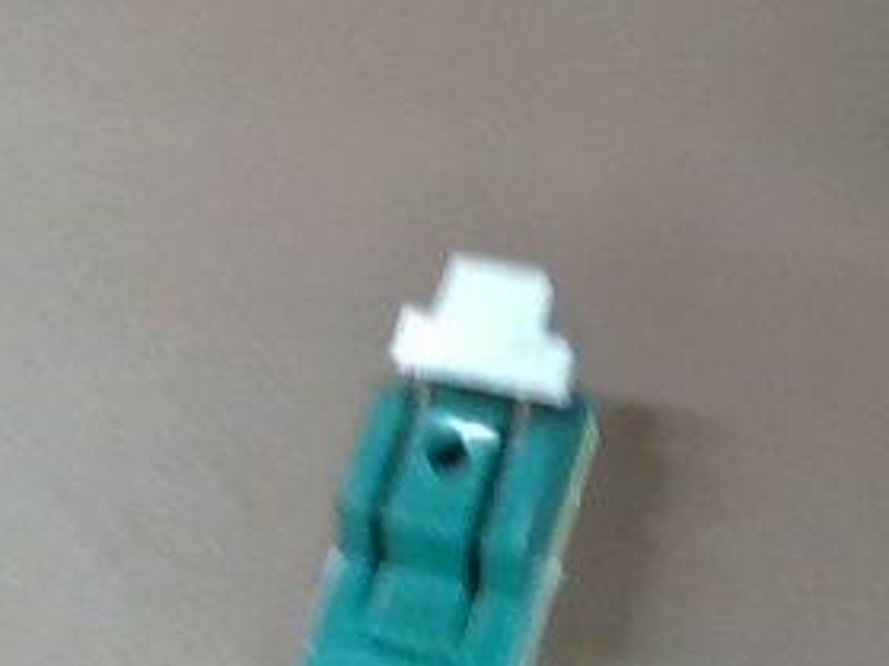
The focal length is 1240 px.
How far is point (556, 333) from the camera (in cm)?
31.9
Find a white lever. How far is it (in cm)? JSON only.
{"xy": [485, 326], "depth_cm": 26.6}
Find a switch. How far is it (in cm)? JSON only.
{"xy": [425, 664], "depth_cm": 25.6}
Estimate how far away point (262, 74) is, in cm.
36.9
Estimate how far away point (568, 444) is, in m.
0.26
